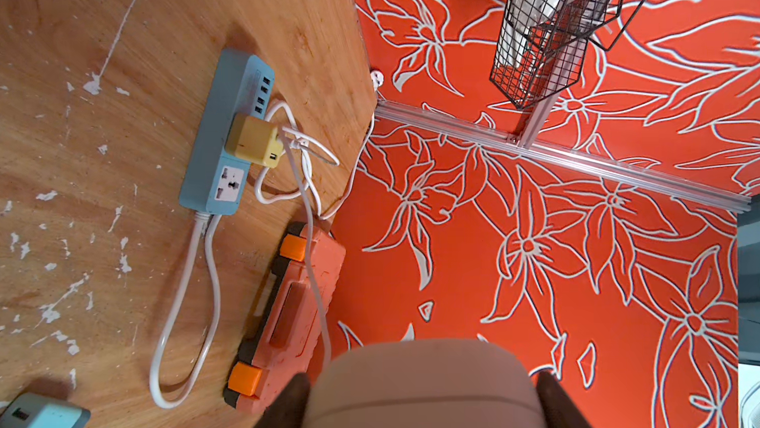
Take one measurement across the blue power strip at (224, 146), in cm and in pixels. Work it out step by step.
Real size ~ 15.5 cm
Opposite edges: (206, 212), (250, 54)
Size in the image = sqrt((250 - 206)**2 + (212 - 54)**2) = 164 px
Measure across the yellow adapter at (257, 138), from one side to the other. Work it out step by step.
Real size ~ 4.1 cm
Opposite edges: (250, 162), (263, 120)
Size in the image = sqrt((263 - 250)**2 + (162 - 120)**2) = 44 px
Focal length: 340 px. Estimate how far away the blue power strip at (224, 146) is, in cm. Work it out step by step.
Distance from the camera = focal length * real size / size in the image = 340 * 15.5 / 164 = 32.1 cm
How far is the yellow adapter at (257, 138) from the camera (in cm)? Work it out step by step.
Distance from the camera = focal length * real size / size in the image = 340 * 4.1 / 44 = 31.7 cm
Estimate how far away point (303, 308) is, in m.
0.576
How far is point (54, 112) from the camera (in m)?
0.223
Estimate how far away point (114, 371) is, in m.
0.315
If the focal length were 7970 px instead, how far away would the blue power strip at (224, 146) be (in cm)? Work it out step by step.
Distance from the camera = focal length * real size / size in the image = 7970 * 15.5 / 164 = 753.3 cm
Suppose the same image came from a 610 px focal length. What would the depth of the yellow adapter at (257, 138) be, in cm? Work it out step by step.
Distance from the camera = focal length * real size / size in the image = 610 * 4.1 / 44 = 56.8 cm
